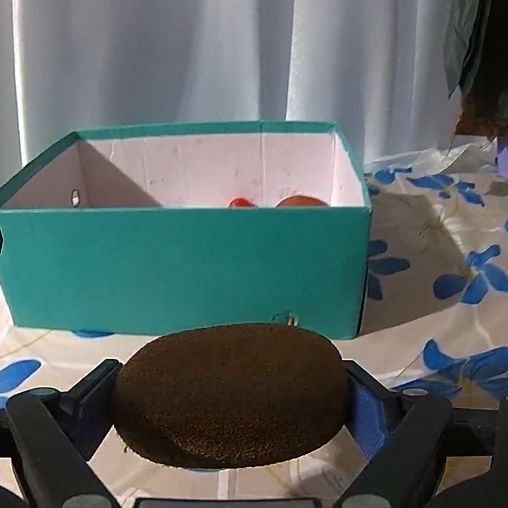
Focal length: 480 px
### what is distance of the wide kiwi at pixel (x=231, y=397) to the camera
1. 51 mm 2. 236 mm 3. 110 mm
3

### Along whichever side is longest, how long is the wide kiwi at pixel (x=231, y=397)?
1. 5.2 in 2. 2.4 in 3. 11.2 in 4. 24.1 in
2

